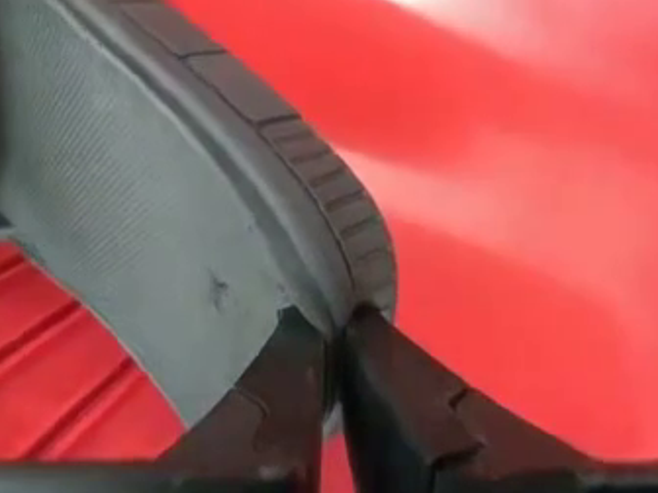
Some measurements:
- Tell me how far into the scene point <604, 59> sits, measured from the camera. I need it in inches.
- About 8.9 in from the camera.
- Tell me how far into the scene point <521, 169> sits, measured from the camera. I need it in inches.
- About 9.7 in from the camera.
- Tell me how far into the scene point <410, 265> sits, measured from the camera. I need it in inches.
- About 10.7 in from the camera.
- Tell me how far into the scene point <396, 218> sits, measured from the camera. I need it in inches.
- About 10.5 in from the camera.
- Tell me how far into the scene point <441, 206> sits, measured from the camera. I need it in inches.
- About 10.2 in from the camera.
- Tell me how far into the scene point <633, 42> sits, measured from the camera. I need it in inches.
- About 8.7 in from the camera.
